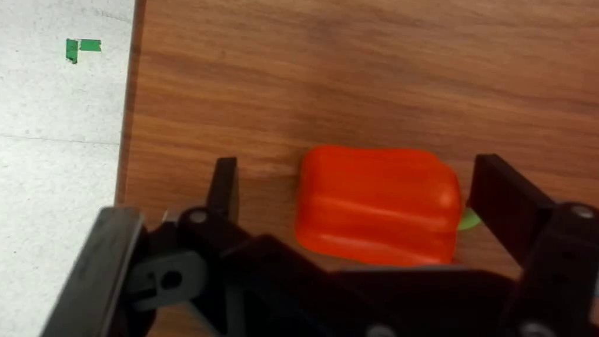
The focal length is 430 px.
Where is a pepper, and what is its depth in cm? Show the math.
Position in the image: (380, 202)
Opposite edges: (296, 202), (462, 210)
Size in the image = √((462 - 296)² + (210 - 202)²) = 166 px
Real size ≈ 6.0 cm
Depth = focal length · real size / size in the image = 430 · 6.0 / 166 = 15.5 cm
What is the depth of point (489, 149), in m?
0.19
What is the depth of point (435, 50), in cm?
18.4
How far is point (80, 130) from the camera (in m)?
0.88
